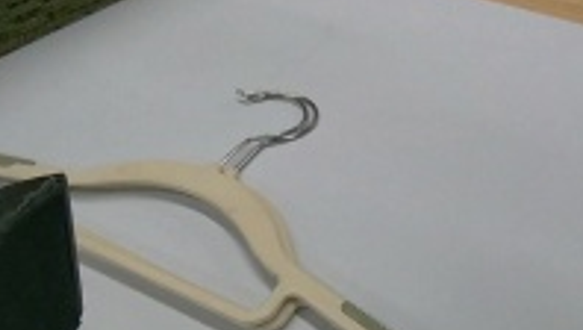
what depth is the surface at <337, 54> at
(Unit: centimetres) 42.4 cm
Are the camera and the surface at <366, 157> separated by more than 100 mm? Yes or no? yes
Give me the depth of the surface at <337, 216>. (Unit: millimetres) 307 mm
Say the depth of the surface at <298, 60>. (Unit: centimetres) 42.1 cm
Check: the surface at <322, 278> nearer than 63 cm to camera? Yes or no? yes
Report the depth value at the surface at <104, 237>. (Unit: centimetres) 31.2 cm
